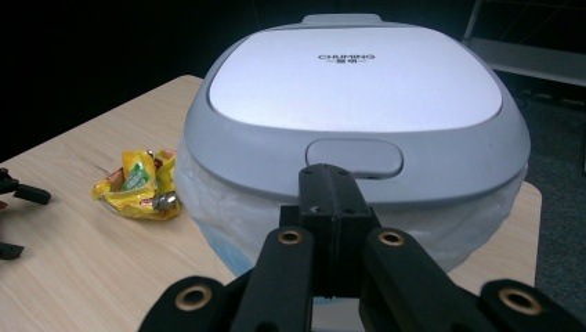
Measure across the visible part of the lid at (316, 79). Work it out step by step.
Physical size ~ 16.1 cm
Edges: (213, 79), (492, 79)
Size in the image = 492 - 213 = 279 px
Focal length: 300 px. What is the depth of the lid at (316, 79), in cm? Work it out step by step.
Depth = focal length * physical size / size in the image = 300 * 16.1 / 279 = 17.3 cm
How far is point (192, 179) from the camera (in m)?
0.161
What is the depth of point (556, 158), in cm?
153.6
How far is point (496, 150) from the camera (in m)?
0.133
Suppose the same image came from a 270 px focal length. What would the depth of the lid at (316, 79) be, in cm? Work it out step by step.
Depth = focal length * physical size / size in the image = 270 * 16.1 / 279 = 15.6 cm
